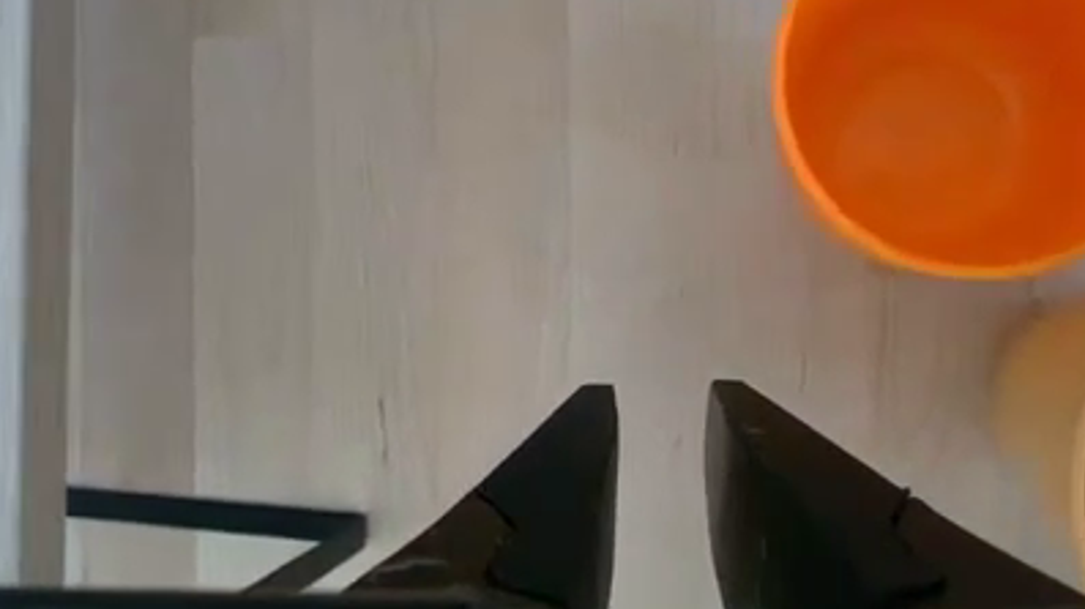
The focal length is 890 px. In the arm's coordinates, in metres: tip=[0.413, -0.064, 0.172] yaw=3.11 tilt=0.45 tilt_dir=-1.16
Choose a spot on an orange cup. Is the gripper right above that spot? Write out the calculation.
Orange cup: at (1007, 28)
Going straight down, the gripper lands at: (730, 365)
Offset right in the image ≈ 0.078 m
Offset up in the image ≈ 0.094 m
Image right, in the arm's axes = (cos(yaw), sin(yaw)) = (cos(3.11), sin(3.11)) = (-1.000, 0.032)
Image up, in the arm's axes = (-sin(yaw), cos(yaw)) = (-0.032, -1.000)
Move = offset right × image right + offset up × image up = 0.078 × (-1.000, 0.032) + 0.094 × (-0.032, -1.000) = (-0.081, -0.092) m
Target = tip + move = (0.413, -0.064) + (-0.081, -0.092) = (0.332, -0.156) m
Length of the move = √((-0.081)² + (-0.092)²) = 0.123 m
Lined up (within 0.02 m)? 0.123 ≥ 0.02, so no
